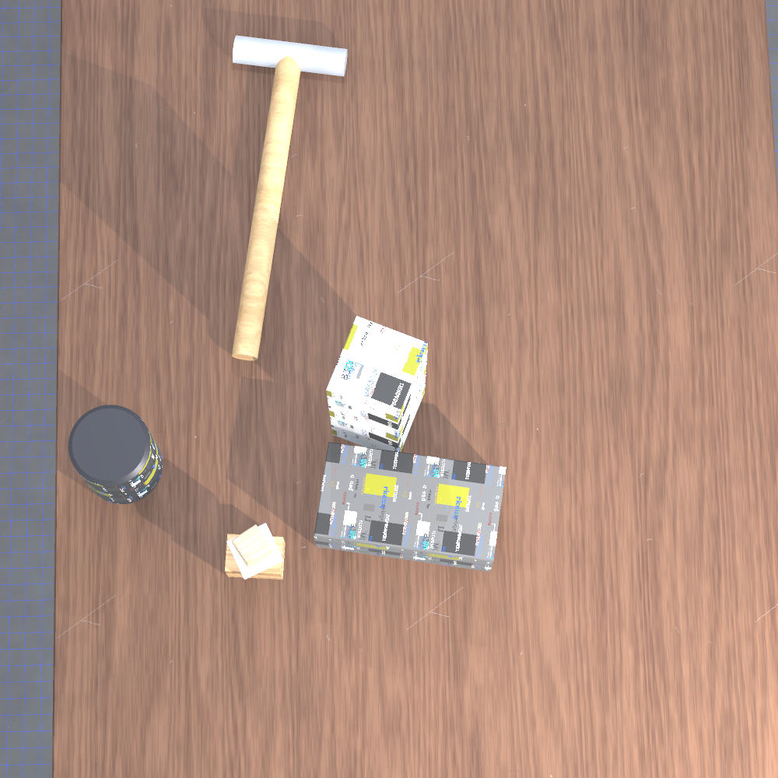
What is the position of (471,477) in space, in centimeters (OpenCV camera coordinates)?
(7.5, 8.0, 192.9)

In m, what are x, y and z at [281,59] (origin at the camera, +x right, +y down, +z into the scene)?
(-0.105, -0.322, 2.067)

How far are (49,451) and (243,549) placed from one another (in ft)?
3.44

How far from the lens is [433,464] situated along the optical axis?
1932 millimetres

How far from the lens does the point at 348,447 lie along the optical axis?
193.5 cm

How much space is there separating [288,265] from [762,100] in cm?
49.4

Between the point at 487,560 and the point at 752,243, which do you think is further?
the point at 752,243

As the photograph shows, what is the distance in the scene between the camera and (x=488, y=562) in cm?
192.4

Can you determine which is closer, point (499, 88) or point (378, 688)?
point (378, 688)

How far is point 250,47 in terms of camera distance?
2067mm

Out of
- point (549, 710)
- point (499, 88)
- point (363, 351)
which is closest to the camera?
point (363, 351)

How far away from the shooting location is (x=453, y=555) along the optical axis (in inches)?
75.36

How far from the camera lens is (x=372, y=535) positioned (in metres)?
1.92

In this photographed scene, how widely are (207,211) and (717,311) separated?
0.50 m

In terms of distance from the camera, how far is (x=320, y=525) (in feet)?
6.30

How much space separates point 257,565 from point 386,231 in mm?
364

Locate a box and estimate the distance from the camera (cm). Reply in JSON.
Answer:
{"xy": [409, 506], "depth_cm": 192.3}

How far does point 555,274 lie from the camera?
204.4 cm

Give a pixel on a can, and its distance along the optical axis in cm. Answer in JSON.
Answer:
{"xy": [115, 454], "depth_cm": 189.5}
